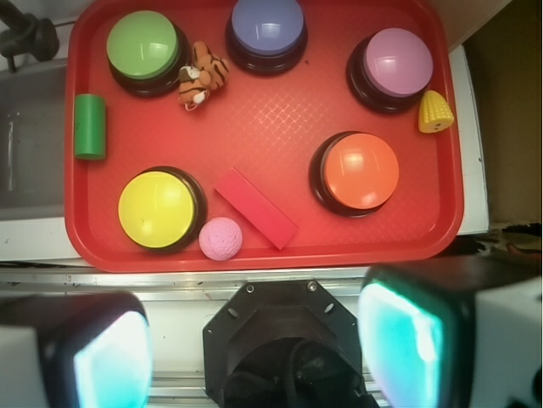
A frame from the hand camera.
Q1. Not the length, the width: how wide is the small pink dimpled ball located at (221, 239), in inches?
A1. 1.6in

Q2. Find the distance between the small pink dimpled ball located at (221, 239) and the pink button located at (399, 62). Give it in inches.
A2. 9.5in

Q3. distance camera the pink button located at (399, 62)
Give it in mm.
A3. 260mm

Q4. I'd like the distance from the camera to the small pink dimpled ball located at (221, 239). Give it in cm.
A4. 26.0cm

